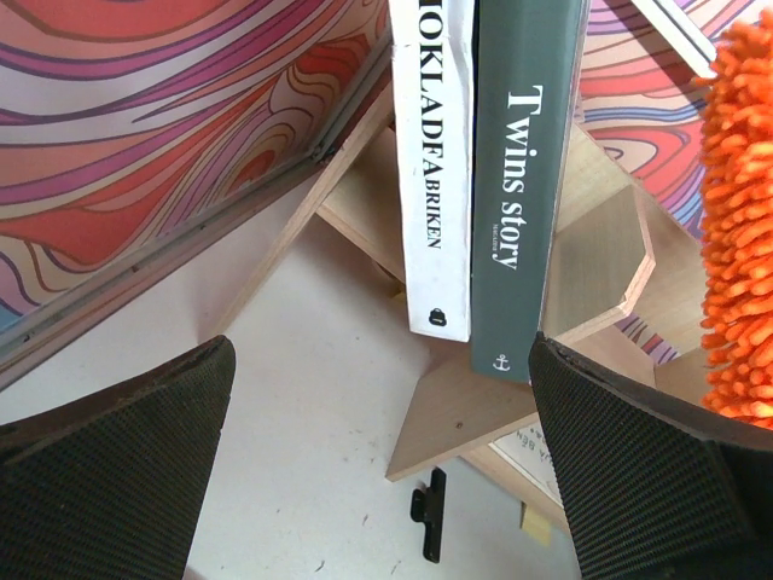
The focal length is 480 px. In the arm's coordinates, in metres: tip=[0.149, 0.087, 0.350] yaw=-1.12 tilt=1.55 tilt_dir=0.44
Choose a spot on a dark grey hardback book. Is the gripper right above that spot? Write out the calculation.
Dark grey hardback book: at (529, 41)
Where the gripper would land: (137, 538)
Error right in the image ~ 0.022 m
Error up in the image ~ 0.107 m
Image right, in the arm's axes = (cos(yaw), sin(yaw)) = (cos(-1.12), sin(-1.12)) = (0.436, -0.900)
Image up, in the arm's axes = (-sin(yaw), cos(yaw)) = (0.900, 0.436)
Move = error right * image right + error up * image up = 0.022 * (0.436, -0.900) + 0.107 * (0.900, 0.436) = (0.106, 0.027) m
New position = tip + move = (0.149, 0.087) + (0.106, 0.027) = (0.255, 0.114) m
Distance to move = sqrt(0.106**2 + 0.027**2) = 0.109 m
Lined up (within 0.02 m)? 0.109 >= 0.02, so no
